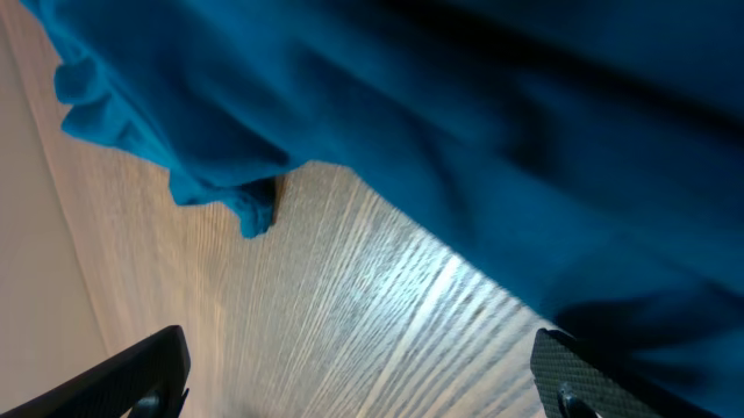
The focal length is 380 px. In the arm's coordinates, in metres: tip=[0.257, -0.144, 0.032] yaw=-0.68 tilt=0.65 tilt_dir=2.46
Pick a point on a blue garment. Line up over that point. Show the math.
Blue garment: at (530, 116)
Going straight down, the gripper lands at: (449, 267)
Offset right in the image ~ 0.021 m
Offset up in the image ~ 0.054 m
Image right, in the arm's axes = (cos(yaw), sin(yaw)) = (cos(-0.68), sin(-0.68)) = (0.778, -0.629)
Image up, in the arm's axes = (-sin(yaw), cos(yaw)) = (0.629, 0.778)
Move = offset right * image right + offset up * image up = 0.021 * (0.778, -0.629) + 0.054 * (0.629, 0.778) = (0.050, 0.029) m
Target = tip + move = (0.257, -0.144) + (0.050, 0.029) = (0.307, -0.115) m
Distance to move = sqrt(0.050**2 + 0.029**2) = 0.058 m
Lined up to begin with (within 0.02 m)? 0.058 >= 0.02, so no
